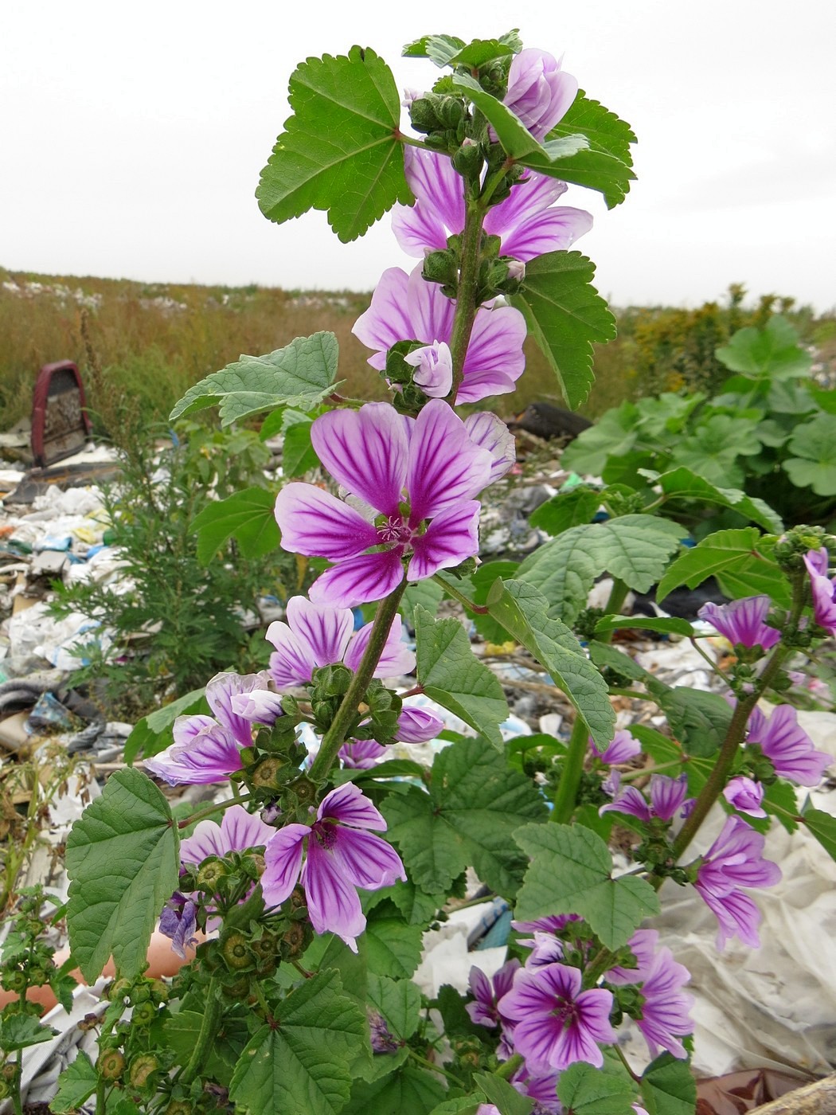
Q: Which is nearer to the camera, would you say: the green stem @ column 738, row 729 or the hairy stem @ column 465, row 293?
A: The hairy stem.
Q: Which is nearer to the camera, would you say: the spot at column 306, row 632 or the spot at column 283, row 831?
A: The spot at column 283, row 831.
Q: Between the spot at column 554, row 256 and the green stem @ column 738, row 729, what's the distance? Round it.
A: About 19 cm.
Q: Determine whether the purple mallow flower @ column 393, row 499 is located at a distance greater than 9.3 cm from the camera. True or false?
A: True.
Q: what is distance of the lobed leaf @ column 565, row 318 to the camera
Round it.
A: About 25 cm.
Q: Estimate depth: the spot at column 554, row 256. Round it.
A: About 24 cm.
